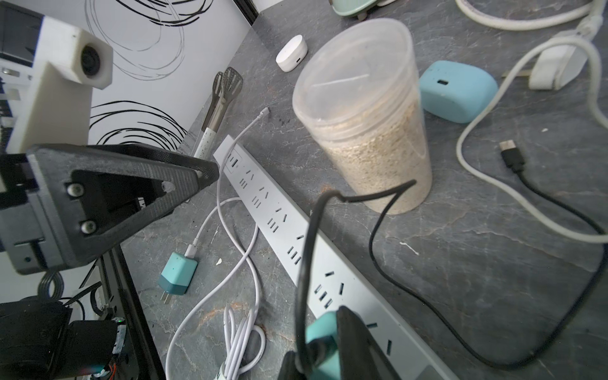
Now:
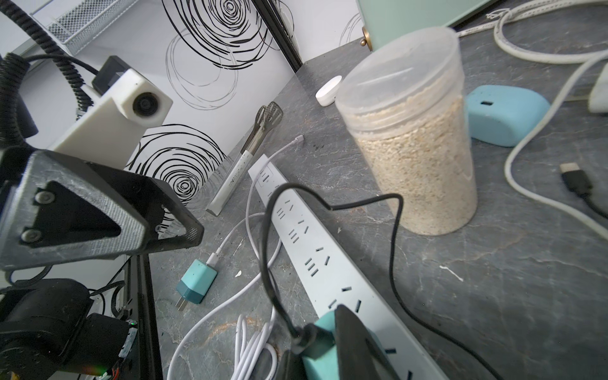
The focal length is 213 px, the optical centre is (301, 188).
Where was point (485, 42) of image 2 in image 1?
out of view
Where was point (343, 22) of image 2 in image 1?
out of view
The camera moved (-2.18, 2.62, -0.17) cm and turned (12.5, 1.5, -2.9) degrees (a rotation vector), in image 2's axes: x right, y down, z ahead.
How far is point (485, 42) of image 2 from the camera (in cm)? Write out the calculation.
Match in image 1: out of view, so can't triangulate
Depth ≈ 28.0 cm
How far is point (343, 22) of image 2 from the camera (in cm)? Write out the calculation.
Match in image 1: out of view, so can't triangulate
Depth ≈ 62.3 cm
